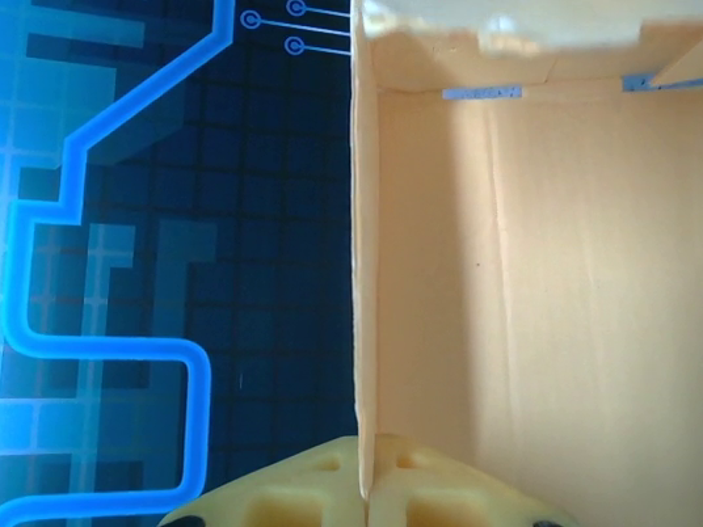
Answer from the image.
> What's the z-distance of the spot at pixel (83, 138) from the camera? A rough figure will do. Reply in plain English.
From the lens, the spot at pixel (83, 138) is about 16 inches away.
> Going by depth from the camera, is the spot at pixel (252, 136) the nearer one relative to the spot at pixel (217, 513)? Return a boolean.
false
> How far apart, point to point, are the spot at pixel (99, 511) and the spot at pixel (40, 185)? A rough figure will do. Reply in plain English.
Taking depth into account, the spot at pixel (99, 511) and the spot at pixel (40, 185) are 10 inches apart.
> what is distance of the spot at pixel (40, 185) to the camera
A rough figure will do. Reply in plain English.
The spot at pixel (40, 185) sits 16 inches from the camera.
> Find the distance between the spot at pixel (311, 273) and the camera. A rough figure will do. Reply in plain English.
Looking through the camera, the spot at pixel (311, 273) is about 17 inches away.
